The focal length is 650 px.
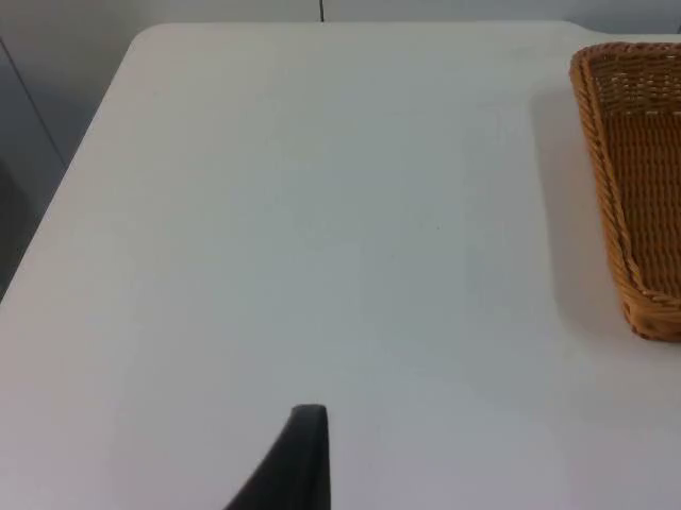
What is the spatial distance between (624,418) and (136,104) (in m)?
0.546

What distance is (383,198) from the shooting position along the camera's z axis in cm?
57.5

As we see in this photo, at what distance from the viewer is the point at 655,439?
16.38 inches

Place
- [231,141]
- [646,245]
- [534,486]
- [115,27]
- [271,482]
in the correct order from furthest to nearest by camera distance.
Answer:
[115,27]
[231,141]
[646,245]
[534,486]
[271,482]

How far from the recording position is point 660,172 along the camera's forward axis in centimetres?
57.3

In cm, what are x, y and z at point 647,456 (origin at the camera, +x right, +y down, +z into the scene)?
(18.8, 11.8, 40.9)

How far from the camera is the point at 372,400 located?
442 mm

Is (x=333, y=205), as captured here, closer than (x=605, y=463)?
No

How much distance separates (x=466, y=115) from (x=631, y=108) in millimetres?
154

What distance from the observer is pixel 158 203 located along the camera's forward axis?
582mm

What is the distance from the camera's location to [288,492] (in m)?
0.116

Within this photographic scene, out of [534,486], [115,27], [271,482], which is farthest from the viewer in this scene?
[115,27]

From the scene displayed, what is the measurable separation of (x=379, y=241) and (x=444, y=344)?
0.113 meters

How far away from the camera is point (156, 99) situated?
69.2 cm

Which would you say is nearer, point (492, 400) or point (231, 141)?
point (492, 400)

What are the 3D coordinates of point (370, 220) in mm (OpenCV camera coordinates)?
(22, -40, 557)

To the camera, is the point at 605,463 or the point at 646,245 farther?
the point at 646,245

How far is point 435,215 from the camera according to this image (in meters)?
0.558

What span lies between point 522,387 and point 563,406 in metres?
0.028

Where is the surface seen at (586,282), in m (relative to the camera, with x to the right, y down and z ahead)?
(0.185, 0.012, 0.502)

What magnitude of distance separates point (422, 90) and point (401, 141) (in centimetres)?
8.9

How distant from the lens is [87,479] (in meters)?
0.413

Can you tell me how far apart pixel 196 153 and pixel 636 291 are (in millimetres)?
407
